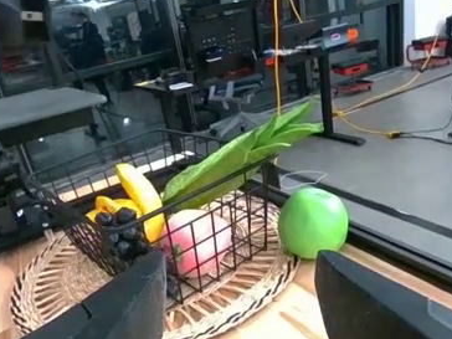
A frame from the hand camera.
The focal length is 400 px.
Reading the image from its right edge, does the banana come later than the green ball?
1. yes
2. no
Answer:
1
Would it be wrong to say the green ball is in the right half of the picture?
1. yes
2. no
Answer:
2
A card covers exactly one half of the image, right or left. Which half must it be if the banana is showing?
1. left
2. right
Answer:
2
